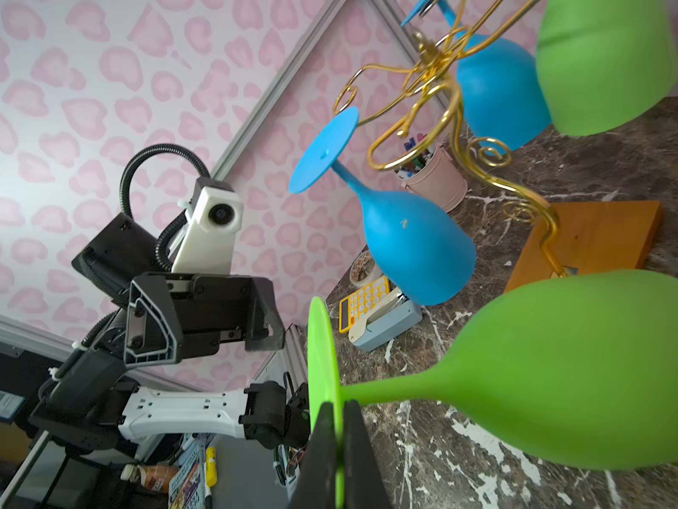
Q: Can you tell if the spot at pixel (126, 253) is closer to the camera than the spot at pixel (532, 182)?
A: Yep.
Q: Let me know the depth of the spot at pixel (21, 43). Report lengths in metres. Just the number.
A: 0.499
Q: In this picture, how far from the camera is the spot at pixel (425, 353) (metres)? Just the number.
A: 0.471
Q: From this vantage point, how far off is the spot at pixel (663, 93) (metres)? Just the number.
A: 0.222
Q: How far is the spot at pixel (133, 295) from me, looking through this camera (metres)? Just the number.
A: 0.211
Q: Distance of the spot at pixel (307, 428) from the lens (metres)? Just the number.
A: 0.547
Q: How far off is the spot at pixel (21, 43) from the spot at pixel (307, 428) (metres)? Just the number.
A: 0.832
